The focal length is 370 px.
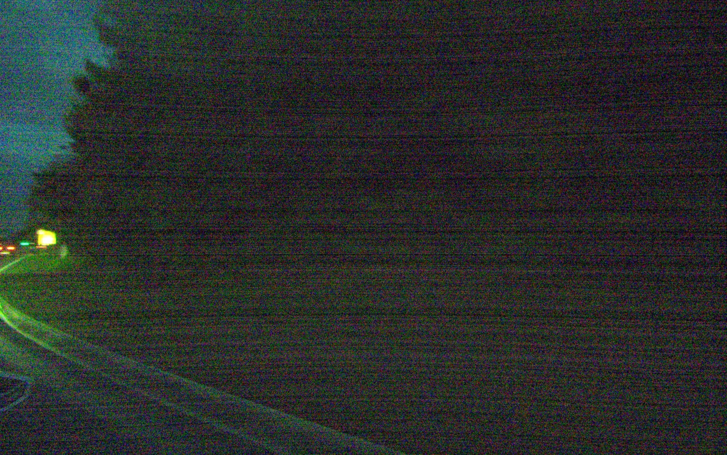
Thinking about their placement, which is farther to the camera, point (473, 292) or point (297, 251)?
point (297, 251)

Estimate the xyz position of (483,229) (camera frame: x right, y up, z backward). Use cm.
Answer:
(227, 8, -709)

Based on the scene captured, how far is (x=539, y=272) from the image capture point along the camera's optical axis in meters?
6.25

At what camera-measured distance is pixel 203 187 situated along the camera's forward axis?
10.6 meters

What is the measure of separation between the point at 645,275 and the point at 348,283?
17.1ft

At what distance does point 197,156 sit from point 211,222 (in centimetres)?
171

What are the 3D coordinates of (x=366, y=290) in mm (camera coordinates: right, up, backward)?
(53, -1090, -7537)

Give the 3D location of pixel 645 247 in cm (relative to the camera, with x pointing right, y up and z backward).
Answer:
(436, -19, -575)

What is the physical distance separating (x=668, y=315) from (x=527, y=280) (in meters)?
1.87

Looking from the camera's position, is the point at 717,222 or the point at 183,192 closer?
the point at 717,222

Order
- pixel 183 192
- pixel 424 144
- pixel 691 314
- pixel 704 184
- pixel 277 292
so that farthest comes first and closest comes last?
pixel 183 192 → pixel 277 292 → pixel 424 144 → pixel 704 184 → pixel 691 314

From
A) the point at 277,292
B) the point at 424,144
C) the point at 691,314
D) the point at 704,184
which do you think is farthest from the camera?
the point at 277,292

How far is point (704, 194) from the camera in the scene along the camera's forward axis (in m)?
4.95

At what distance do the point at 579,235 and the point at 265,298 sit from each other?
6577 millimetres

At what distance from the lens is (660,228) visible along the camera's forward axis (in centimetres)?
563

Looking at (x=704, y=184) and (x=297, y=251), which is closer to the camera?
(x=704, y=184)

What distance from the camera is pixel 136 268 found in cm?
1717

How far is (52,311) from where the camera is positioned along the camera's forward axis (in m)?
7.60

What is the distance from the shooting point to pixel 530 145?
6.19 meters

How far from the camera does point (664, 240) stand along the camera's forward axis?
5683 mm

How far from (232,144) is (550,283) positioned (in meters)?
8.86

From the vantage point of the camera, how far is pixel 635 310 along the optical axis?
5.02 meters

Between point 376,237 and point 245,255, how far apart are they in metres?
4.71
